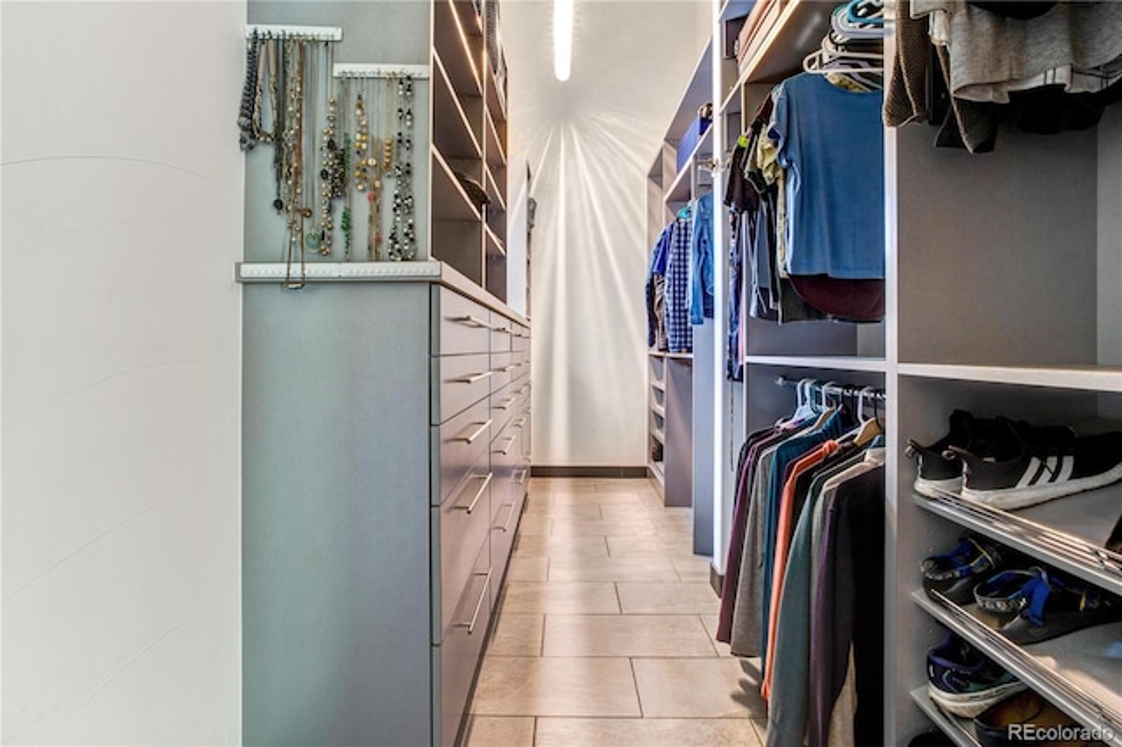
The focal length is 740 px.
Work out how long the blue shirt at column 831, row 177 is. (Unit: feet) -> 1.7 feet end to end.
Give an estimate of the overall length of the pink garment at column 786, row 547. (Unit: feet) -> I'd put the pink garment at column 786, row 547 at 2.1 feet.
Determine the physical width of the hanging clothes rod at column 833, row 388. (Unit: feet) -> About 0.1 feet, judging by the image.
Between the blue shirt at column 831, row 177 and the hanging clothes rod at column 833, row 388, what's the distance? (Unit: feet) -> About 2.1 feet.
